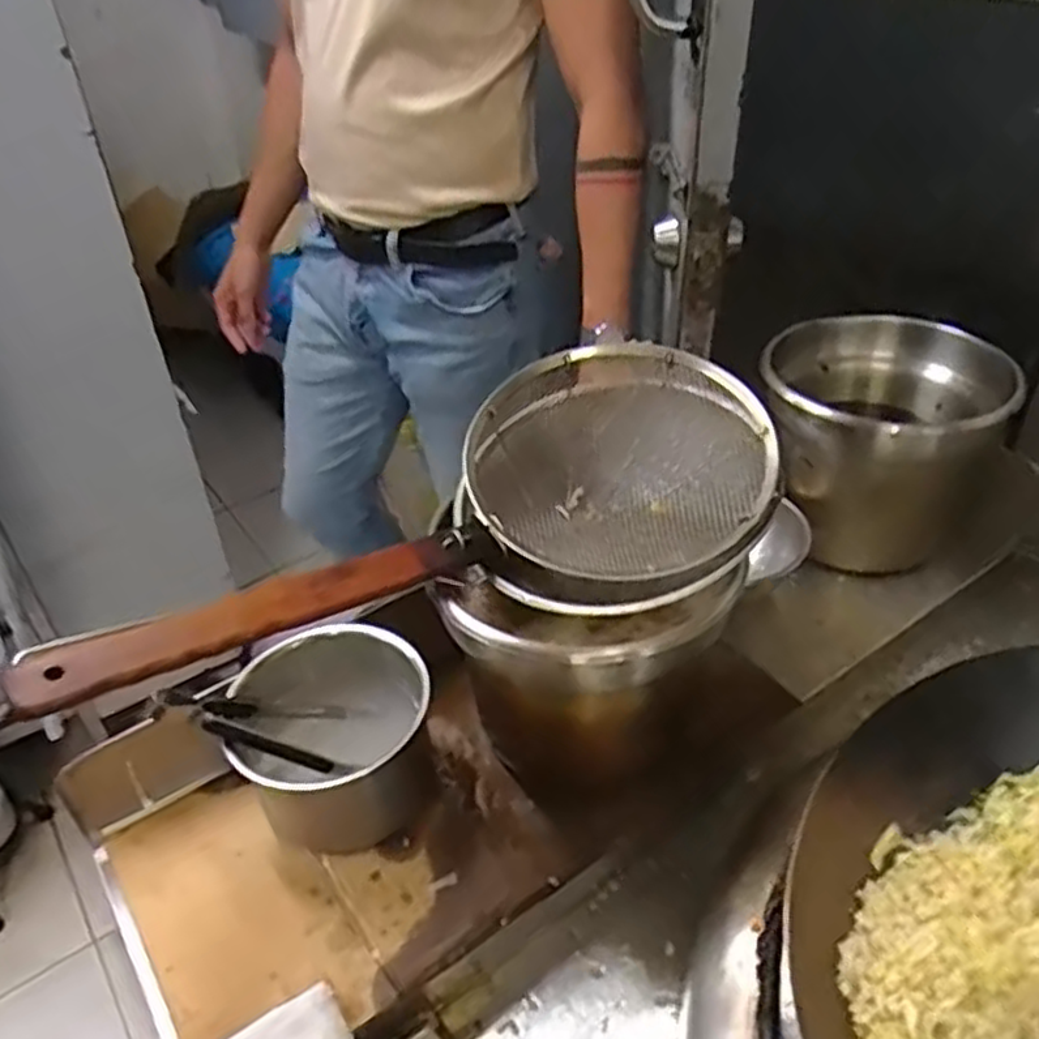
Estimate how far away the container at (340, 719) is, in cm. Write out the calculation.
Edges: (334, 623), (334, 855)
Real size ≈ 18.5 cm
Apparent size = 855 - 623 = 232 px
Focal length ≈ 870 px
Distance = focal length · real size / apparent size = 870 · 18.5 / 232 = 69.4 cm
